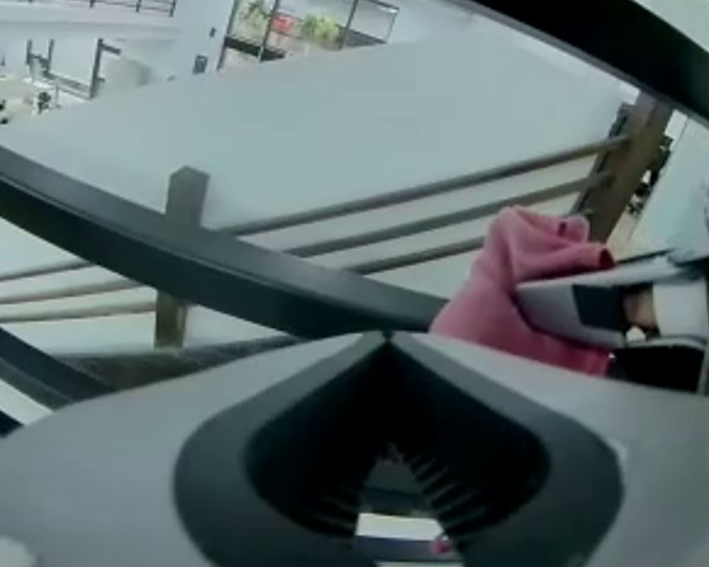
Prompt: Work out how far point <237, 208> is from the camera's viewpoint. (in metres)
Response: 1.651 m

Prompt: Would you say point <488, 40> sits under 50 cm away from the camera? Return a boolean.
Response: false

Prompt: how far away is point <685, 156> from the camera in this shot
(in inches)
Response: 88.1 in

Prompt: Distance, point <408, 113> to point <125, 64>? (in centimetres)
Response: 761.6 cm

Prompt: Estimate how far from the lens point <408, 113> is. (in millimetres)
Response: 1371 mm

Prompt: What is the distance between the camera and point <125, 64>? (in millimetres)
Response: 5985 mm

